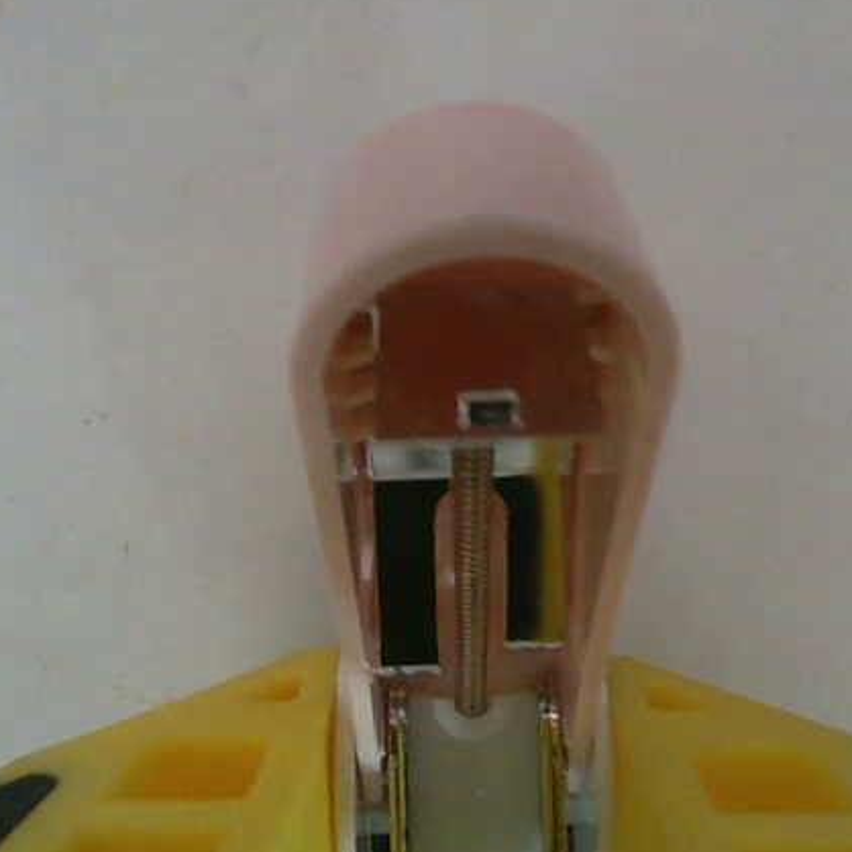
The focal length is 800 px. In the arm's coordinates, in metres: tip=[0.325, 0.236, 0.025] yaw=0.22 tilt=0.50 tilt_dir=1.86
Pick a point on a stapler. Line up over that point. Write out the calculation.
Stapler: at (475, 349)
Spot straight below the gripper: (478, 696)
Gap right in the image ≈ 0.000 m
Gap up in the image ≈ 0.038 m
Image right, in the arm's axes = (cos(yaw), sin(yaw)) = (cos(0.22), sin(0.22)) = (0.976, 0.218)
Image up, in the arm's axes = (-sin(yaw), cos(yaw)) = (-0.218, 0.976)
Move = gap right × image right + gap up × image up = 0.000 × (0.976, 0.218) + 0.038 × (-0.218, 0.976) = (-0.008, 0.037) m
Target = tip + move = (0.325, 0.236) + (-0.008, 0.037) = (0.317, 0.273) m
Distance to move = √((-0.008)² + 0.037²) = 0.038 m
Lined up before moving (within 0.02 m)? 0.038 ≥ 0.02, so no
